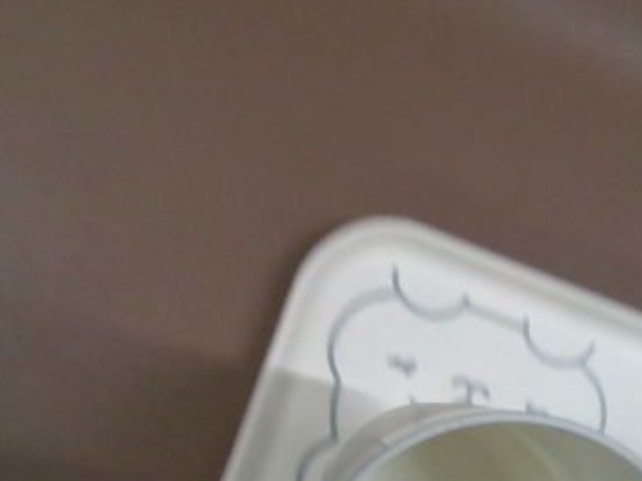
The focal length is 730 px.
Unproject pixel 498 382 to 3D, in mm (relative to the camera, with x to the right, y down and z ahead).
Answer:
(60, 48, 241)

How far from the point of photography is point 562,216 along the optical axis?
0.258 m

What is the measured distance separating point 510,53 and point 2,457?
219mm

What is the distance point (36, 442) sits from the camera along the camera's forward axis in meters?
0.225

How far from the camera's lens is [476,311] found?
0.244m

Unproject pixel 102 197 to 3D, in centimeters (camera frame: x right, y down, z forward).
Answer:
(-7.1, -1.3, 24.0)

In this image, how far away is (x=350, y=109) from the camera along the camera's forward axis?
0.255 m

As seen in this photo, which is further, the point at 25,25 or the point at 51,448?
the point at 25,25

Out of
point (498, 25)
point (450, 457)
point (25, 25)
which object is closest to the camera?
point (450, 457)

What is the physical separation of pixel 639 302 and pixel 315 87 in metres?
0.139

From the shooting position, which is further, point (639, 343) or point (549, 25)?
point (549, 25)

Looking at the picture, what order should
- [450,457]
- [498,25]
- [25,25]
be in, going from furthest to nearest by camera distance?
[498,25] > [25,25] > [450,457]

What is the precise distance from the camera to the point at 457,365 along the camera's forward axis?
0.240 m

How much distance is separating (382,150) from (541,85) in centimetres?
6.5

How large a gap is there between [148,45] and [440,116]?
10.2 centimetres

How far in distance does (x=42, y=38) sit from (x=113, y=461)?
0.455 feet

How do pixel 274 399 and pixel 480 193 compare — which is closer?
pixel 274 399

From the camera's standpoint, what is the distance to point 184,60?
251 millimetres

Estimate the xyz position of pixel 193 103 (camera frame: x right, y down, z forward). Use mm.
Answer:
(-42, -45, 249)

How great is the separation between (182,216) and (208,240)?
0.038 feet

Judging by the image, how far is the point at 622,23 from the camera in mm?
273

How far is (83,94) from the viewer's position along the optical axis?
0.245 meters

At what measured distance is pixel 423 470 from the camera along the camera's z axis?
20.0cm
